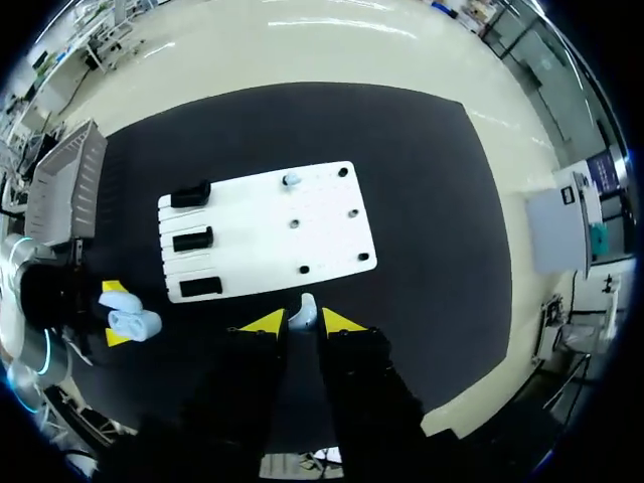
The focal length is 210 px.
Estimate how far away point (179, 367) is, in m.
0.233
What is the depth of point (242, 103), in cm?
30.0
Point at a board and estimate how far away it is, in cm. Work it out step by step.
Location: (322, 243)
Edges: (253, 175), (274, 290)
Span in the image = √((274 − 253)² + (290 − 175)²) = 117 px
Physical span ≈ 15.7 cm
Distance = focal length × physical span / span in the image = 210 × 15.7 / 117 = 28.2 cm
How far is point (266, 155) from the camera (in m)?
0.289
